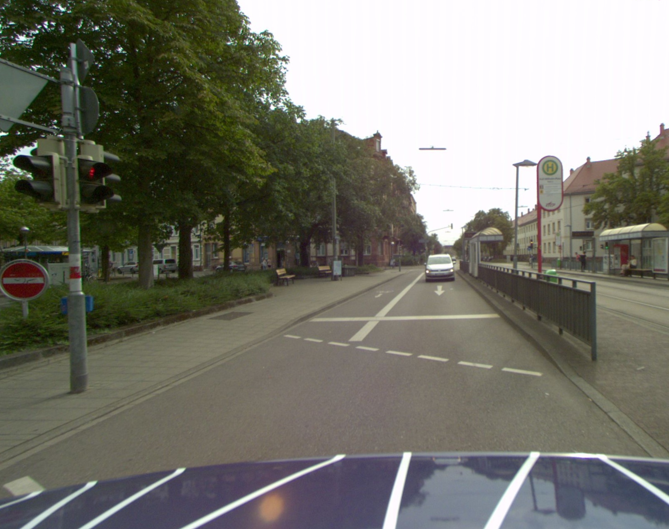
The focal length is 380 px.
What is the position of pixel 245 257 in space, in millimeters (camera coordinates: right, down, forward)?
(-10939, -879, 52582)

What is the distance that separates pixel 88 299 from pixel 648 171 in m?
49.7

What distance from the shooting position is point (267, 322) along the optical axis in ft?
33.3

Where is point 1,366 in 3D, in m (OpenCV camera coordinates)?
(-4.63, 1.47, 6.48)

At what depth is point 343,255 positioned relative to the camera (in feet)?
172

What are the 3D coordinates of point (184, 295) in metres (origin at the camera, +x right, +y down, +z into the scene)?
(-4.03, 0.88, 11.70)

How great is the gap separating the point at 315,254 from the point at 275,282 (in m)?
30.0

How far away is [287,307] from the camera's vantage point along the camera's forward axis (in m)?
12.8

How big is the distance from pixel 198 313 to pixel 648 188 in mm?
47673

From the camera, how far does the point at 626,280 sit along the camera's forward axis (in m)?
16.9

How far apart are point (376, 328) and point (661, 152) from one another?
48967 millimetres

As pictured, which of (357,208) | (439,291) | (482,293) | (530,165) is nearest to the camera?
(530,165)

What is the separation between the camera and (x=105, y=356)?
298 inches

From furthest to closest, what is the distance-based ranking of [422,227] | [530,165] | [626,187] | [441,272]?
1. [422,227]
2. [626,187]
3. [441,272]
4. [530,165]

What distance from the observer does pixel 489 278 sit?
1445cm

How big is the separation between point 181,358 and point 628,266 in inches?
921

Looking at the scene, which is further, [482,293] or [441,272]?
[441,272]

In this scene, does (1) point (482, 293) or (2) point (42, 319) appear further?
(1) point (482, 293)

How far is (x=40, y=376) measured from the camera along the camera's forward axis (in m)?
6.62

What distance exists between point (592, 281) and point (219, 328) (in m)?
18.1

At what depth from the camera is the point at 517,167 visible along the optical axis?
9862 millimetres

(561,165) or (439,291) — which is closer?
(561,165)

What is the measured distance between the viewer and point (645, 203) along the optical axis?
3584cm
